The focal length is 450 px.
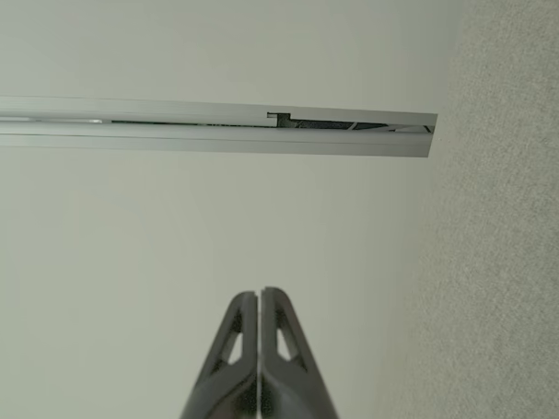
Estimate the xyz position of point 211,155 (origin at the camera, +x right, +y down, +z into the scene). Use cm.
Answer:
(-10.9, -8.5, 72.1)

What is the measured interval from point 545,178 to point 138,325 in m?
0.745

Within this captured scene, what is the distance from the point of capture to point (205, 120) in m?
0.702

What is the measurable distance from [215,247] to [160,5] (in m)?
0.367

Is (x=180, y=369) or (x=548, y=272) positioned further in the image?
(x=180, y=369)

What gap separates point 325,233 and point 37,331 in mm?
563

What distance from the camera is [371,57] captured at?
0.686 m

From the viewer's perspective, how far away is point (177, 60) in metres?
0.673

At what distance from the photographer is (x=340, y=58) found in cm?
68.4

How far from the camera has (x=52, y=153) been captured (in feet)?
2.317

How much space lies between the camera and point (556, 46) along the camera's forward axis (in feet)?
0.714

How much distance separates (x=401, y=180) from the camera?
74.3 centimetres

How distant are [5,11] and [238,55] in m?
0.330

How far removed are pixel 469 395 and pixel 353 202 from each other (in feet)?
1.655

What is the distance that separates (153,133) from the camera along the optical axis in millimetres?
703

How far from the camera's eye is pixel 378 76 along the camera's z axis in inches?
27.36

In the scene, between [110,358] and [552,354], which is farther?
[110,358]

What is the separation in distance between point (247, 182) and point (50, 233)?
0.345m

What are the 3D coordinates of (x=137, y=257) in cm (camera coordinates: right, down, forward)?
(-24.7, 8.2, 76.9)

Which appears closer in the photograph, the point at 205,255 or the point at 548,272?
the point at 548,272

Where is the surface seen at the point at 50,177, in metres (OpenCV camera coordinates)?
(-0.369, -0.052, 0.717)
